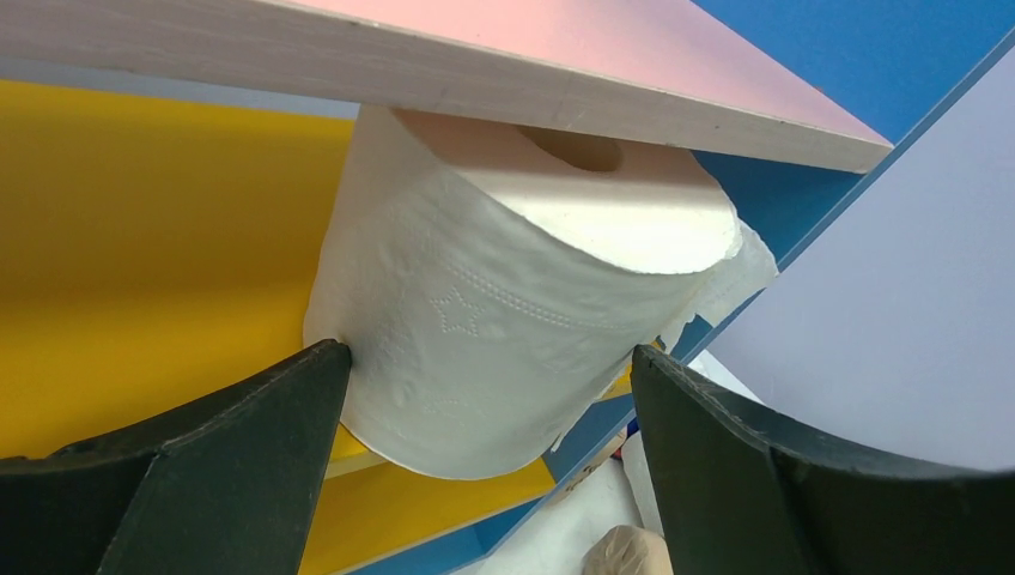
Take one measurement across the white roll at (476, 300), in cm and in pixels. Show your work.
Physical span ≈ 9.6 cm
Endpoints: (316, 278), (659, 327)
Span in the image = sqrt((659 - 316)^2 + (327 - 278)^2) = 346 px
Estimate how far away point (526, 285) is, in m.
0.109
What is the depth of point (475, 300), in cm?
11.4
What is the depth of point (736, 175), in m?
0.220
